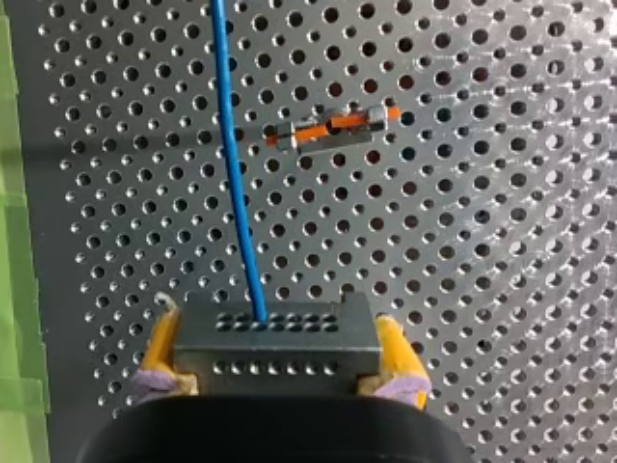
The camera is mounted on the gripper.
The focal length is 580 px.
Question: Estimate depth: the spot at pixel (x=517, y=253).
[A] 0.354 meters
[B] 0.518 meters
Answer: A

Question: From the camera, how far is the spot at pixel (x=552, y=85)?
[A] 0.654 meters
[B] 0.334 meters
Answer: B

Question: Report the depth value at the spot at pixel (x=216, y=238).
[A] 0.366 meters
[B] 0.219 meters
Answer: A

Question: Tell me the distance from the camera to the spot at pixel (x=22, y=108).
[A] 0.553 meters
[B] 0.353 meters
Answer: B

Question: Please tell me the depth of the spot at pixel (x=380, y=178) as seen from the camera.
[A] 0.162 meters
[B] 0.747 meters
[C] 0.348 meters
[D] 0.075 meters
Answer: C

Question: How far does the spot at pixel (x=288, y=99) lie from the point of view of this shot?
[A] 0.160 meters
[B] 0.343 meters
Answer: B

